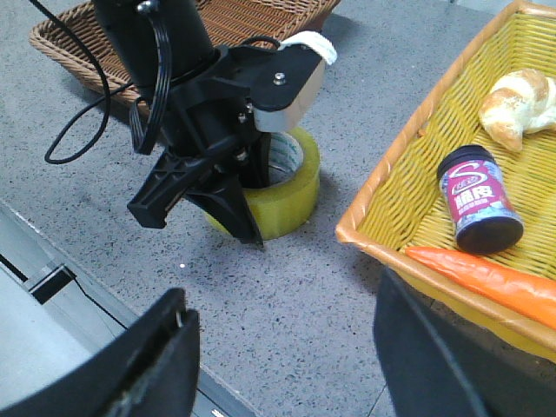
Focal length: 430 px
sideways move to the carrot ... right by 6 inches
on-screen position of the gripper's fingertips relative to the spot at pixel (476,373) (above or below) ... above
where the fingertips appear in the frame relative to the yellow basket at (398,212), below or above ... below
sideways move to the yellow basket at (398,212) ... right by 4 inches
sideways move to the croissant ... right by 9 inches
